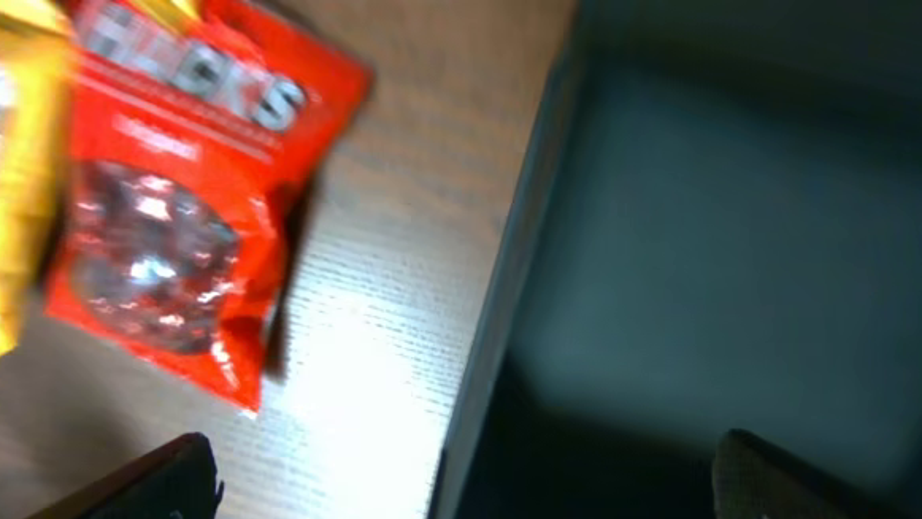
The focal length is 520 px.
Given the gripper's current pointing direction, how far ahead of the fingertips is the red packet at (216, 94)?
About 136mm
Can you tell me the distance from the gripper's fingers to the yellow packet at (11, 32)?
About 244mm
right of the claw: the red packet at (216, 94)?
No
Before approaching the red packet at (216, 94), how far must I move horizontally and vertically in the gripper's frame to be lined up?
Left by 93mm, up by 56mm
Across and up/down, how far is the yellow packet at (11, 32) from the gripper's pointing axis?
Left by 176mm, up by 77mm
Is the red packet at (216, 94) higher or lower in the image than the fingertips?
Higher
